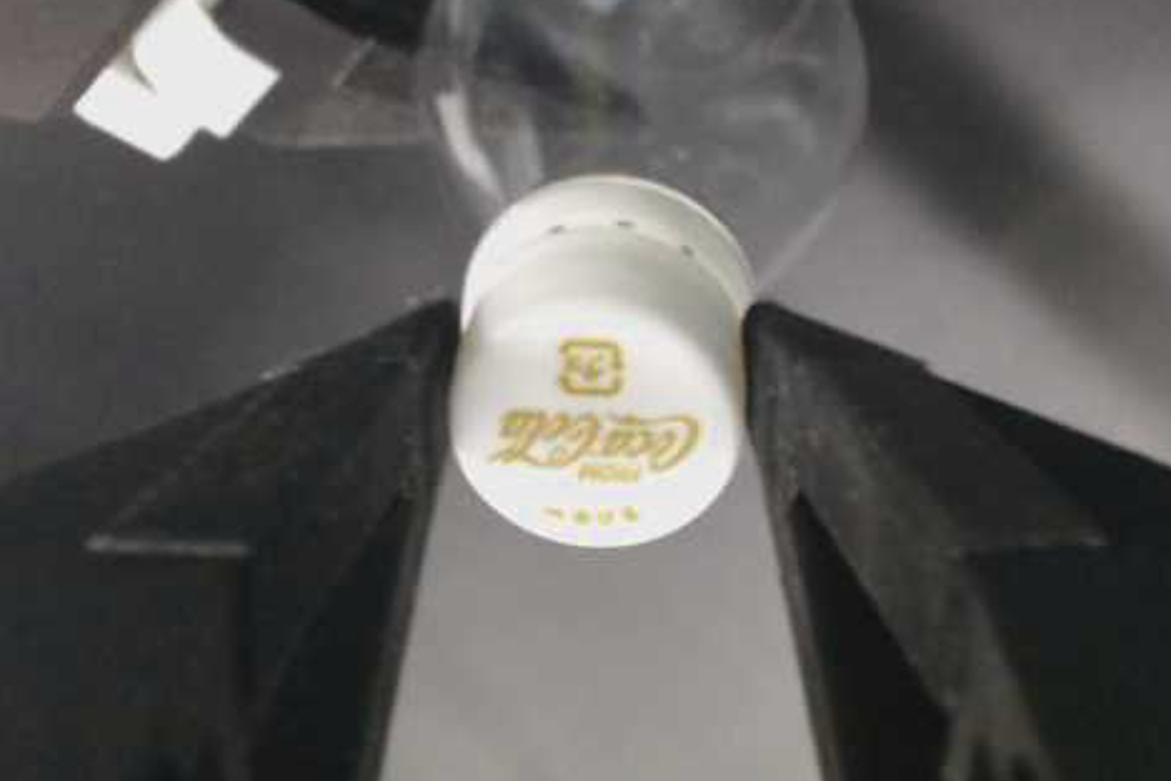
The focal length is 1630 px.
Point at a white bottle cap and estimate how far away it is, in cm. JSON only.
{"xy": [594, 416], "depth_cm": 16.4}
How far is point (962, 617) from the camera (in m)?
0.091
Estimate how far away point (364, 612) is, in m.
0.128
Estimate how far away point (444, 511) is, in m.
0.435
